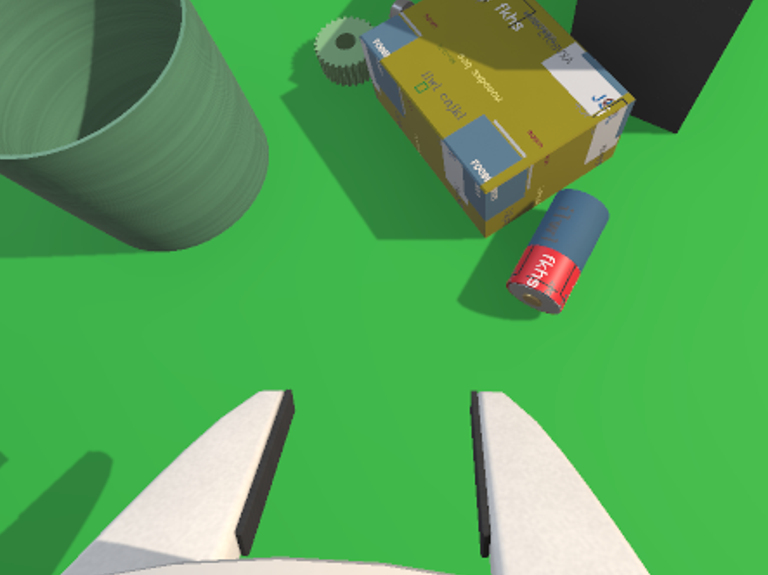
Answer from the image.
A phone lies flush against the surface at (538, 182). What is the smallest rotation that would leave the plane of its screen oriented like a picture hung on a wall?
approx. 0°
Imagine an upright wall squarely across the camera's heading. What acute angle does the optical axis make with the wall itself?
approx. 21°
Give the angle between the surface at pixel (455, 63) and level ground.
approx. 0°
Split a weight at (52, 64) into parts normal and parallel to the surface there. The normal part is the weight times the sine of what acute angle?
approx. 2°
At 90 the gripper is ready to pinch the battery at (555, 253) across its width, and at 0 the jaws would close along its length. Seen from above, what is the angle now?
approx. 60°
